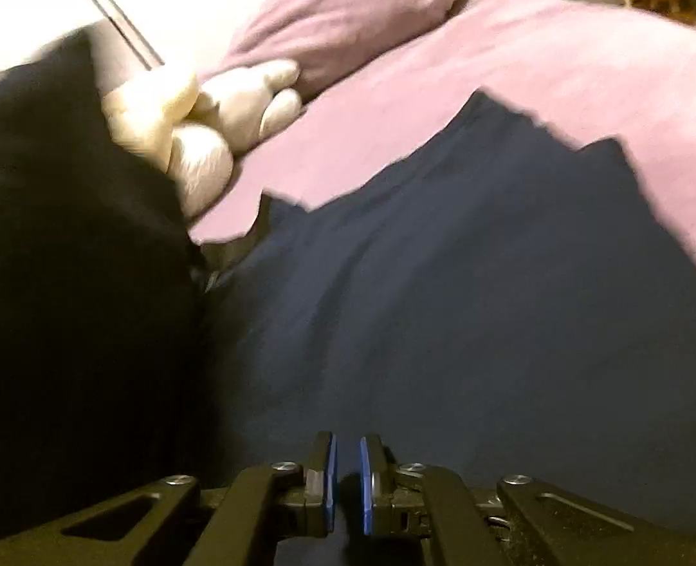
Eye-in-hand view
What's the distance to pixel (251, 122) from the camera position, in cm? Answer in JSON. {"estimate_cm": 75.5}
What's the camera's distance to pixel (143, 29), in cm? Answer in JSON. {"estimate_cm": 181.1}
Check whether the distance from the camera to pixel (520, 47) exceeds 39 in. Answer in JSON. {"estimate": false}
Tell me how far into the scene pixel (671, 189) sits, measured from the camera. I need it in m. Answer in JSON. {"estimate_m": 0.224}
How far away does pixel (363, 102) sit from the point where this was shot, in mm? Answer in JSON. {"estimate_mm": 633}
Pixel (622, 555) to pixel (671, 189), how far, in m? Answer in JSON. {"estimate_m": 0.242}
